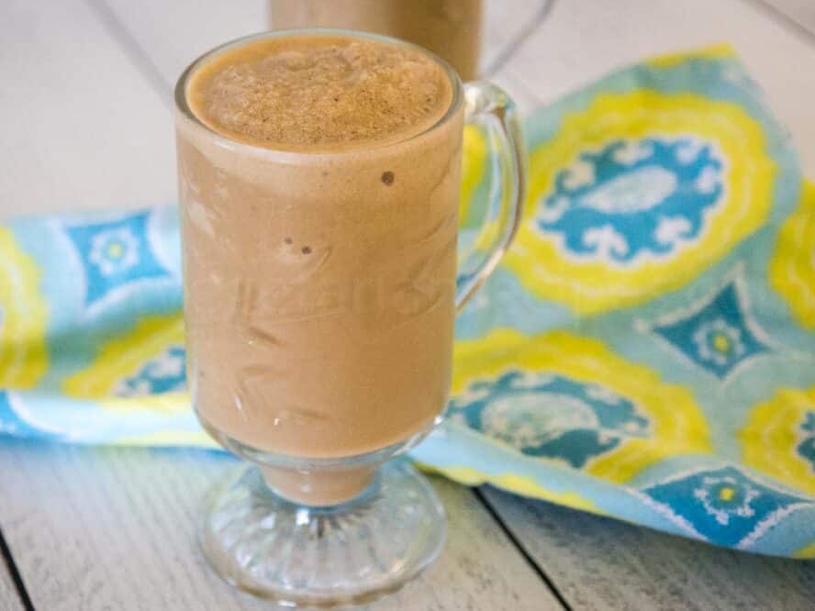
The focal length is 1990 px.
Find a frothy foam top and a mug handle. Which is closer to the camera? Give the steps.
Frothy foam top: pixel (318, 93), depth ≈ 48.4 cm
Mug handle: pixel (501, 183), depth ≈ 54.5 cm
Comparison: 48.4 < 54.5
Closer: frothy foam top
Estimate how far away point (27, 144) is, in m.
0.740
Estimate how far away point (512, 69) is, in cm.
79.1
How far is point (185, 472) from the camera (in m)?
0.577
